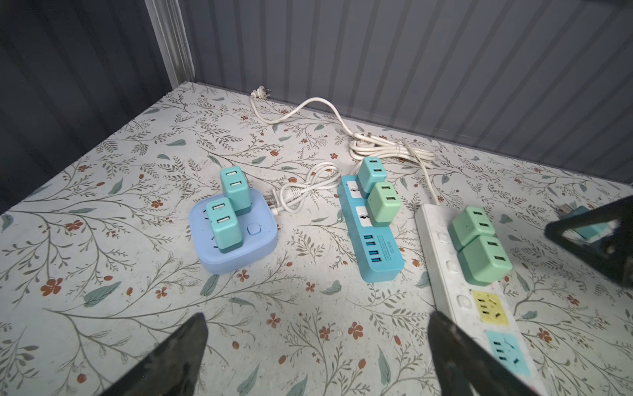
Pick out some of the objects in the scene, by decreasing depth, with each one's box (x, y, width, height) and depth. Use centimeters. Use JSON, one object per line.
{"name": "white power cord", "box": [250, 86, 189, 128], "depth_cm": 34.5}
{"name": "green cube plug adapter", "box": [357, 157, 30, 42], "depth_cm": 31.4}
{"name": "blue power strip", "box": [189, 188, 89, 86], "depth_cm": 28.3}
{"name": "blue power strip", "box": [337, 176, 68, 107], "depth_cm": 28.2}
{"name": "green cube plug adapter", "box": [448, 206, 47, 46], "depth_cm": 28.0}
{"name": "green cube plug adapter", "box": [367, 182, 35, 45], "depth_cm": 27.9}
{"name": "teal USB charger", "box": [220, 166, 32, 50], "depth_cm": 26.0}
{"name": "white power strip", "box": [415, 204, 132, 192], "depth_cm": 25.5}
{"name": "green cube plug adapter", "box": [458, 235, 55, 51], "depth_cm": 25.4}
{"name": "teal USB charger", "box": [206, 197, 37, 56], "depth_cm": 23.5}

